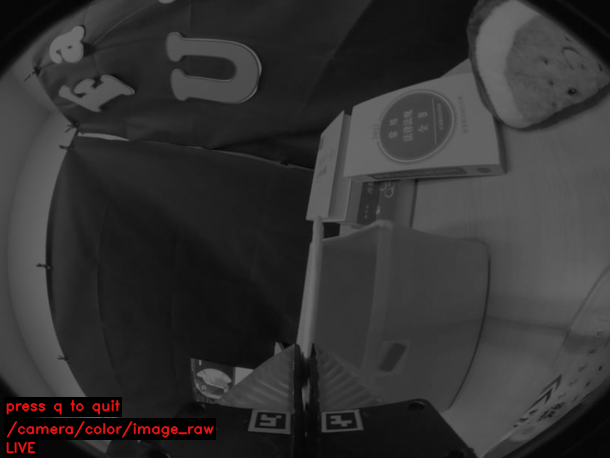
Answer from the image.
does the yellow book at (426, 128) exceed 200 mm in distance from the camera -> yes
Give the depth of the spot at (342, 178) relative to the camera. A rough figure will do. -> 463 mm
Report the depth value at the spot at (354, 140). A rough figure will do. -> 412 mm
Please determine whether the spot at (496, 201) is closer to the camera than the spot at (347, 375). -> no
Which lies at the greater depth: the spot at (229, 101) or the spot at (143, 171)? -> the spot at (143, 171)
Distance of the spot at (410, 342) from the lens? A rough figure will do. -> 174 mm
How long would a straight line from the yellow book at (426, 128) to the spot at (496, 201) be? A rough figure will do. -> 154 mm
